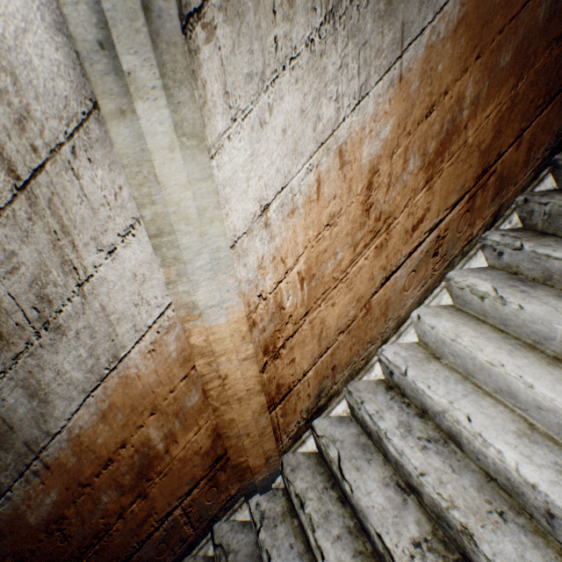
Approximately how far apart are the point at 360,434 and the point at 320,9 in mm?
1936

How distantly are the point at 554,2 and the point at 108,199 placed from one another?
2.07 metres

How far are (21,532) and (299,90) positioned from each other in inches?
84.5

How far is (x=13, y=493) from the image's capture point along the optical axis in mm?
1142

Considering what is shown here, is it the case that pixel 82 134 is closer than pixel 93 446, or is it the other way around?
pixel 82 134

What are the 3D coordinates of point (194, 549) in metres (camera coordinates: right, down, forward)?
(-0.54, 1.69, 1.77)

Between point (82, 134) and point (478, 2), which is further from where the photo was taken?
point (478, 2)

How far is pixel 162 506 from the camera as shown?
1511 mm

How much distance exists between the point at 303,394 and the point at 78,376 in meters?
1.09

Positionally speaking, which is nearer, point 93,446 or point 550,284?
point 93,446

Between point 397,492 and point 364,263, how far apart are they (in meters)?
1.11

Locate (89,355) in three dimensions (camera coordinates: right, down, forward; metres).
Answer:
(-0.72, 0.28, 1.05)

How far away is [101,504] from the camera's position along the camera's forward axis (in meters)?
1.34

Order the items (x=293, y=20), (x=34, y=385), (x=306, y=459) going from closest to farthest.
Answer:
1. (x=293, y=20)
2. (x=34, y=385)
3. (x=306, y=459)

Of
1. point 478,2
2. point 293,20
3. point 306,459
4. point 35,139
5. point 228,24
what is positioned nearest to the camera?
point 35,139

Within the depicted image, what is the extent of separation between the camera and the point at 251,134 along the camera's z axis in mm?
979

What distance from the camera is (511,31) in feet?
4.05

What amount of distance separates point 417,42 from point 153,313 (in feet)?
4.80

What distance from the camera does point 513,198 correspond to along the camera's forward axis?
1687 mm

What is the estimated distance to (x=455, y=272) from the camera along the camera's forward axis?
1694mm

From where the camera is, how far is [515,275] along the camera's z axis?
5.16ft

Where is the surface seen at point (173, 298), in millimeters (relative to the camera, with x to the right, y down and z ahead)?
(-403, 64, 1054)

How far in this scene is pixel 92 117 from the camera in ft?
2.58
